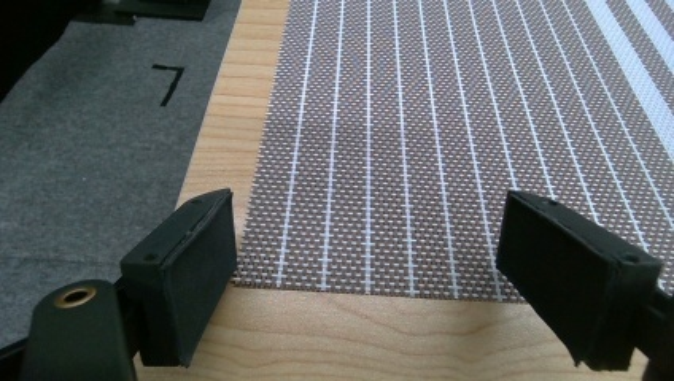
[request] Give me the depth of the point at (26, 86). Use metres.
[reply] The depth is 0.976 metres.
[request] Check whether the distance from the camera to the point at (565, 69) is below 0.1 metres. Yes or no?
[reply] No.
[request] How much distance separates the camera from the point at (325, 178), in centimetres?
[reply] Looks like 11.7 centimetres.
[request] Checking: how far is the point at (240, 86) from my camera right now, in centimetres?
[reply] It's about 13.5 centimetres away.
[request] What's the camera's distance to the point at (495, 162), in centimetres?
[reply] The depth is 12.3 centimetres.
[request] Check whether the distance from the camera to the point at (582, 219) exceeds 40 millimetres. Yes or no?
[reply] Yes.
